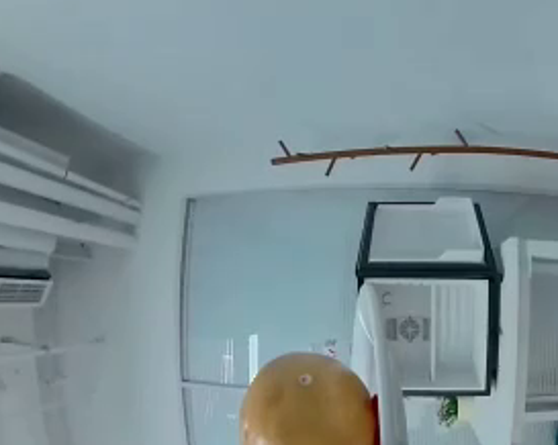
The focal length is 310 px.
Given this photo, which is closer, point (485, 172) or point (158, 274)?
point (485, 172)

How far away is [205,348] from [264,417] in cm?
174.7

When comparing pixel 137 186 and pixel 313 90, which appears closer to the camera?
pixel 313 90

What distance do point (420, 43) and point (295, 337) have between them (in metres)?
1.37

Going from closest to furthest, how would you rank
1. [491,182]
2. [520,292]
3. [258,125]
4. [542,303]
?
1. [520,292]
2. [542,303]
3. [491,182]
4. [258,125]

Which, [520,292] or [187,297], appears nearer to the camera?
[520,292]

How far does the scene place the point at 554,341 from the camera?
0.96m

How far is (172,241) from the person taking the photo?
1.90 m

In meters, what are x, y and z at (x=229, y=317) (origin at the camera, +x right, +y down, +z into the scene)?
(-0.278, 0.491, 1.674)

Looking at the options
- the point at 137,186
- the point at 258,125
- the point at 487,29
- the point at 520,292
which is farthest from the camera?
the point at 137,186

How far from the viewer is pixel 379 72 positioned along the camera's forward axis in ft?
3.72

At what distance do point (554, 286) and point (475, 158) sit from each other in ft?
2.52

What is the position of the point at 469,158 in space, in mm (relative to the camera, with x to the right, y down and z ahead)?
(904, -371, 1366)

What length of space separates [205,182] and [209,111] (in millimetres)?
458

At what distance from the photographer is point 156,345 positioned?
181.2 centimetres

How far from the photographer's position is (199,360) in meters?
1.70

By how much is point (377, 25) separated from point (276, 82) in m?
0.48

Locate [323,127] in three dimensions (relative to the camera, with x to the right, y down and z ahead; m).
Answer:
(0.205, -0.479, 1.591)

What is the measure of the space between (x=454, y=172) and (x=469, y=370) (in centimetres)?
97.6

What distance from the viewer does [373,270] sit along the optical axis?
2.997 ft

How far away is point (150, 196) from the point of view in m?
2.04

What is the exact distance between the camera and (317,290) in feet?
5.00

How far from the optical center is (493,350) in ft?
2.40
